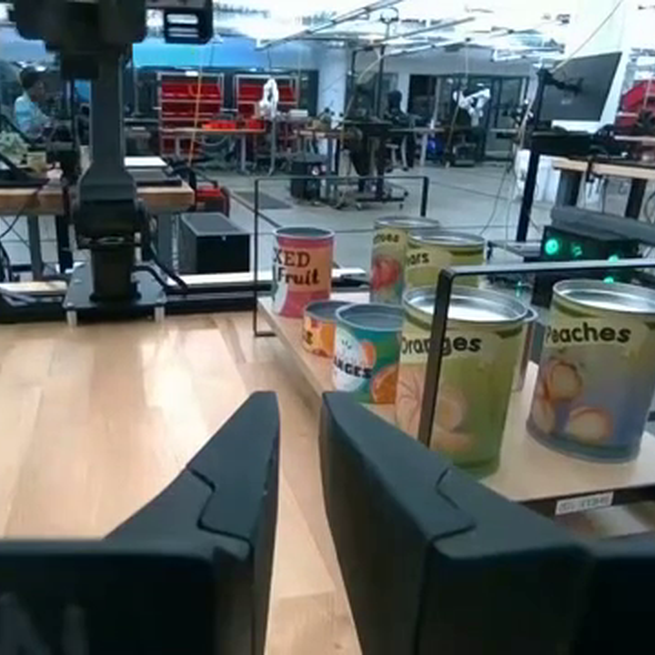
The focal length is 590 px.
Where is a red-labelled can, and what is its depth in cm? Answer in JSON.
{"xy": [304, 244], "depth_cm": 58.7}
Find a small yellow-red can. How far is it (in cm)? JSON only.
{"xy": [319, 324], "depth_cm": 51.1}
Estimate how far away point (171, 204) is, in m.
1.774
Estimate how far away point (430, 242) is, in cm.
51.0
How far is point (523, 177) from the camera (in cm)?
367.1
